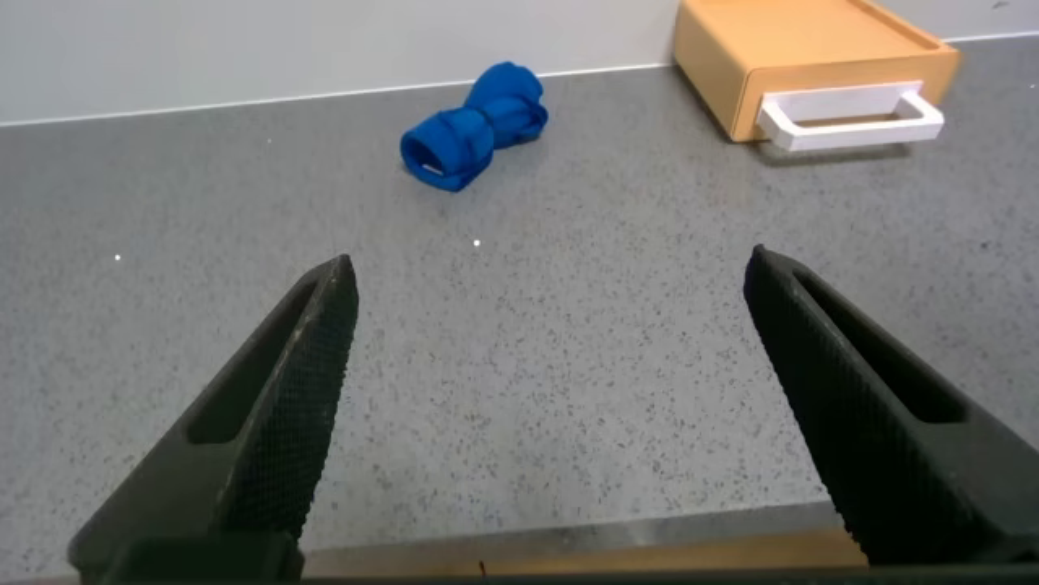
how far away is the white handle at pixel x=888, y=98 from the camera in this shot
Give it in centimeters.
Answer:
49.0 cm
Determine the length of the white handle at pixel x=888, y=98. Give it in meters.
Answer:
0.154 m
